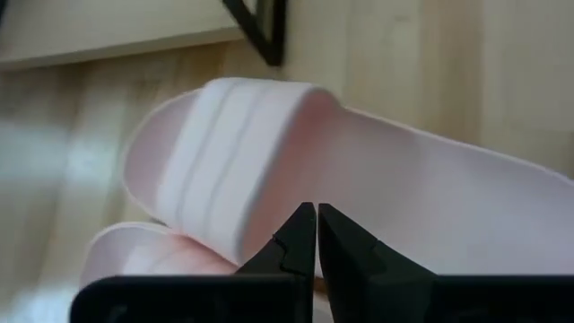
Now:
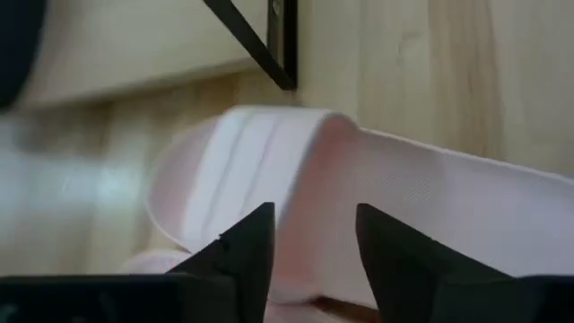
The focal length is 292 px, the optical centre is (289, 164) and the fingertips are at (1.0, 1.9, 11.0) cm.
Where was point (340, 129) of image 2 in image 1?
[322, 105]
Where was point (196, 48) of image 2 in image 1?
[181, 14]
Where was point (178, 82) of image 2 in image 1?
[160, 49]
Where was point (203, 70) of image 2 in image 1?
[186, 38]
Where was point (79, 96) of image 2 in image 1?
[52, 58]
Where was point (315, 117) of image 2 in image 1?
[297, 92]
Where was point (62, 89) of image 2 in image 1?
[32, 48]
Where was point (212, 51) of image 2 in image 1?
[197, 19]
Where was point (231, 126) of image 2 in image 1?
[212, 98]
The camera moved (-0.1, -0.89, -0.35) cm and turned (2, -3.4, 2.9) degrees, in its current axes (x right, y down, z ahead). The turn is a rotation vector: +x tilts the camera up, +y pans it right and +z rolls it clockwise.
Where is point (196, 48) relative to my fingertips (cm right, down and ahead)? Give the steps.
Same point in image 1: (181, 14)
Lens distortion: small, but the point shifts too little to triangulate reliably
Depth by eye ≈ 20.6 cm
Right of the camera = (x - centre x) * depth / focal length = (196 - 289) * 20.6 / 292 = -6.6 cm
Down from the camera = (y - centre y) * depth / focal length = (48 - 164) * 20.6 / 292 = -8.2 cm
From the fingertips = (right, down, depth) - fingertips = (-6.6, -8.2, 20.6) - (1.0, 1.9, 11.0) = (-7.6, -10.1, 9.6) cm
Between the fingers? no
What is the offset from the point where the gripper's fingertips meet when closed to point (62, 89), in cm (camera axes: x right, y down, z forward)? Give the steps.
Same point in image 1: (32, 48)
Lens distortion: small
With the camera's turn undone = (32, 48) rotated by (-2, 3.4, -2.9) degrees = (59, 77)
Disparity in y = 77 - 89 = -12 px
Pixels from centre = 77 - 164 = -87 px
Depth = (focal length * move down - pixels from centre * move ahead) / disparity = (292 * (-0.89) - (-87) * (-0.35)) / (-12) = (-259.88 - 30.45) / (-12) = -290.33 / (-12) = 24.2 cm
Right of the camera ≈ -19.2 cm
Down from the camera ≈ -6.3 cm
From the fingertips = (right, down, depth) - fingertips = (-19.2, -6.3, 24.2) - (1.0, 1.9, 11.0) = (-20.2, -8.2, 13.2) cm
Between the fingers? no
